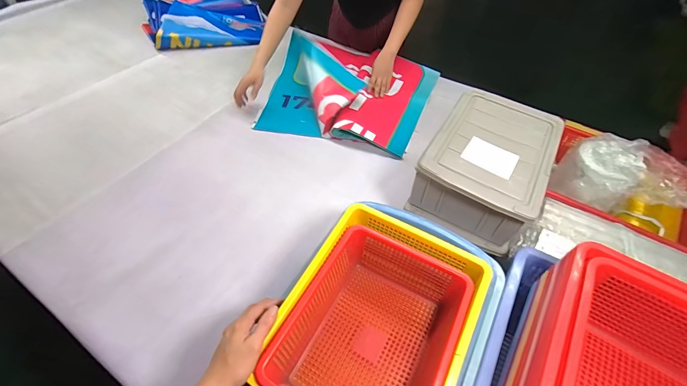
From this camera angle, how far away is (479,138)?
2.120ft

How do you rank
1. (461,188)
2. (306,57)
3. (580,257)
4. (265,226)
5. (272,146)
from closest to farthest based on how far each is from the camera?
(580,257)
(461,188)
(265,226)
(272,146)
(306,57)

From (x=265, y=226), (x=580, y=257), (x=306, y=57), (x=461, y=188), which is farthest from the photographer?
(x=306, y=57)

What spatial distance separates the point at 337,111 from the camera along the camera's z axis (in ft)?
3.23

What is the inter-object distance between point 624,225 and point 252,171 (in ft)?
2.79

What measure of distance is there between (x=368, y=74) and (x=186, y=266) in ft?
2.88

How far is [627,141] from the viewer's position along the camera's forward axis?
627mm

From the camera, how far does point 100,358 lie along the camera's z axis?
22.64 inches

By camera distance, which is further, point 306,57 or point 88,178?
point 306,57

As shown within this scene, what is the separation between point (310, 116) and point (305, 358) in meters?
0.78

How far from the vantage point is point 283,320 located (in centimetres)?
45.0

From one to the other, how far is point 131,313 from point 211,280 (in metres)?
0.15

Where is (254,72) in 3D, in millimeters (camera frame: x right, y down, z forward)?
(-271, -369, 1004)

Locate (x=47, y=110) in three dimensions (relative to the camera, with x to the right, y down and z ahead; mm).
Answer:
(-961, -267, 1067)

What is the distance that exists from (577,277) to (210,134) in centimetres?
93.8

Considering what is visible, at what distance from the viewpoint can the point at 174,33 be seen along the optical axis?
133.1cm

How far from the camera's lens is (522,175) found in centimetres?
59.2

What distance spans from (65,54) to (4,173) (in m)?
0.60

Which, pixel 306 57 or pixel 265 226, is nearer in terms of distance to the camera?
pixel 265 226

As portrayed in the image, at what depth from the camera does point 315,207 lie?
0.82 m

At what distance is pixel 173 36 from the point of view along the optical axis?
4.367ft

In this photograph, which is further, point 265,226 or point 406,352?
point 265,226

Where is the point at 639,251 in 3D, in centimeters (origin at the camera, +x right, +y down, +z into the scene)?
(54.0, 10.6, 59.9)
